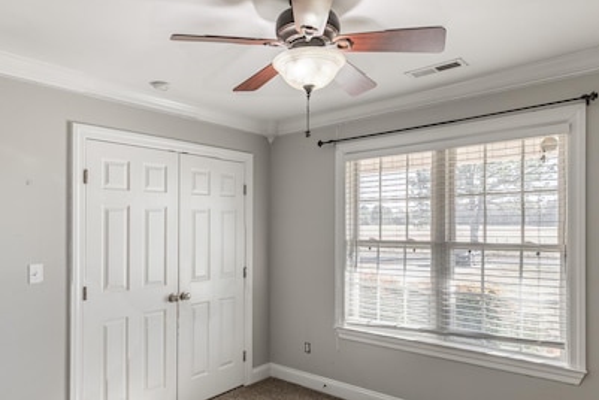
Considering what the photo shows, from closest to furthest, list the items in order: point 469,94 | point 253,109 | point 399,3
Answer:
point 399,3 < point 469,94 < point 253,109

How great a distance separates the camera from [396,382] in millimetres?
3307

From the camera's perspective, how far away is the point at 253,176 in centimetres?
416

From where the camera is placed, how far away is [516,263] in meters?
2.84

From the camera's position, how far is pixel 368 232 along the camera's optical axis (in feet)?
11.8

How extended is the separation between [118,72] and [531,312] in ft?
9.95

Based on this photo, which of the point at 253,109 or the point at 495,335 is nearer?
the point at 495,335

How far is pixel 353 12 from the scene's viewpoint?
2.14 m

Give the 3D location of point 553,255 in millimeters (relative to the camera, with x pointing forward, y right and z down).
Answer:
(2698, 1564, 352)

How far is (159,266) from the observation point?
10.9ft

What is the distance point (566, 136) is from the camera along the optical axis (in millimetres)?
2715

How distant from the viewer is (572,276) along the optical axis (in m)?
2.59

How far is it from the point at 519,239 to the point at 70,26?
2826 mm

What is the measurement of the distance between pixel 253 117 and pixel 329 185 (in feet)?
3.05

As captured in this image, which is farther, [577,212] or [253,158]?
[253,158]

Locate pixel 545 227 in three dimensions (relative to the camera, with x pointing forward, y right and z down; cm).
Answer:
(274, 153, 18)

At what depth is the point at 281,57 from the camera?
1851 mm

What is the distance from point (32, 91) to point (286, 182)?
2144 mm

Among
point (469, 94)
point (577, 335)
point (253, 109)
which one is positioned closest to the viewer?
point (577, 335)

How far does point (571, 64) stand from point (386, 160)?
1345 mm

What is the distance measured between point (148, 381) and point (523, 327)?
2.66 metres

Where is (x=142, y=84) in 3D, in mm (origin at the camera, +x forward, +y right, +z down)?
(3113, -1076, -780)

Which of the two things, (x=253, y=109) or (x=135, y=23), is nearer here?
(x=135, y=23)
